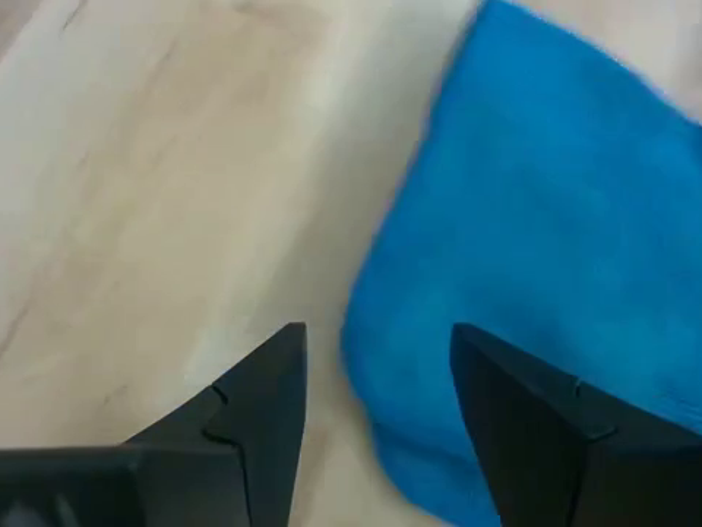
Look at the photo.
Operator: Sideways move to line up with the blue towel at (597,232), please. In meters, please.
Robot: 0.066 to the right
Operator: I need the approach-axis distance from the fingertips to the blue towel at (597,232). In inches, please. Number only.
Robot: 1.6
